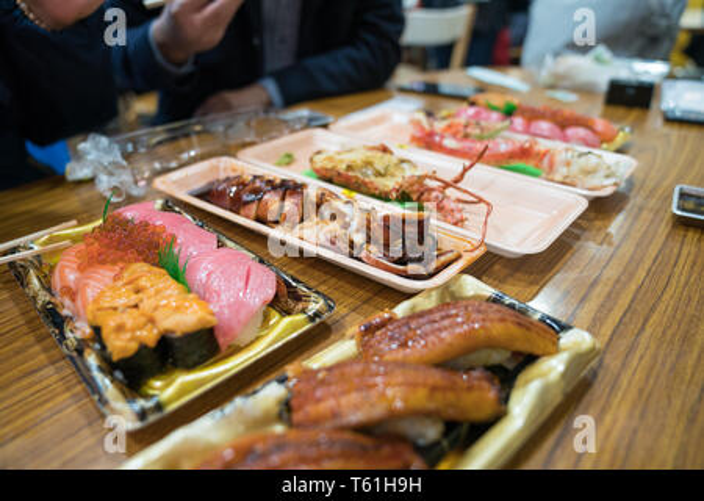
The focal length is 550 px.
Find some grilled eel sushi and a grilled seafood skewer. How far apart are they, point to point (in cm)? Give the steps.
Grilled eel sushi: pixel (315, 453), depth ~ 18.0 cm
Grilled seafood skewer: pixel (338, 224), depth ~ 31.3 cm
Gap in the image plane ~ 8.2 cm
Depth gap = 31.3 - 18.0 = 13.3 cm
Straight-line distance = sqrt(gap in the image plane**2 + depth gap**2) = sqrt(8.2**2 + 13.3**2) = 15.6 cm
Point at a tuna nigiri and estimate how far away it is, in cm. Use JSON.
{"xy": [232, 291], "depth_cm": 24.4}
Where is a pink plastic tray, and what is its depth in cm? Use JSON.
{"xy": [504, 188], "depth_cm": 37.7}
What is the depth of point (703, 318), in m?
0.261
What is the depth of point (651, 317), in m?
0.263
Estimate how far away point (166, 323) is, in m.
0.219
